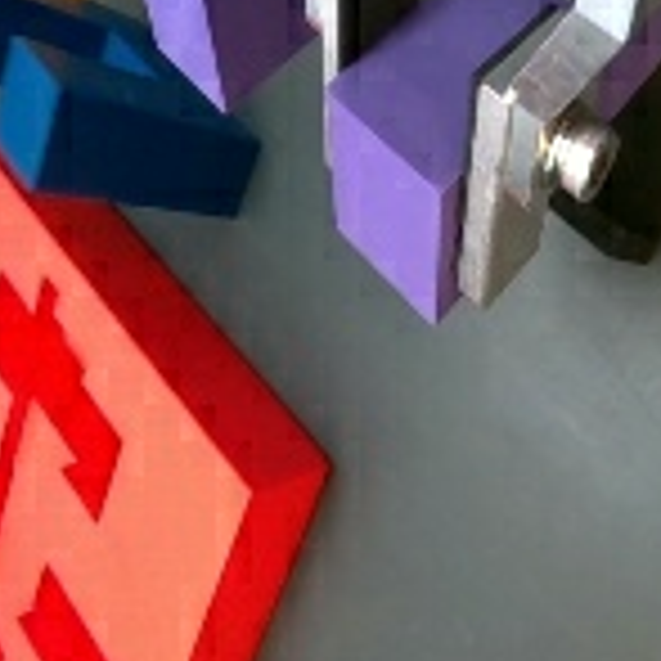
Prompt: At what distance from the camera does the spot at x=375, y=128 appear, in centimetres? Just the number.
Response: 13.7

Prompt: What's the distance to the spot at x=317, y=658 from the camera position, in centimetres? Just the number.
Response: 30.8

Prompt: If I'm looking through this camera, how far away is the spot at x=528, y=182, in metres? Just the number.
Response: 0.115

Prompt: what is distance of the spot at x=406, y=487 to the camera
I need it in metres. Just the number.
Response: 0.280

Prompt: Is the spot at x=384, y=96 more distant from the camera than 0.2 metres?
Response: No.

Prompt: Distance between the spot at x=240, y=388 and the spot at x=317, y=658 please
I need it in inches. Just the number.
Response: 3.7

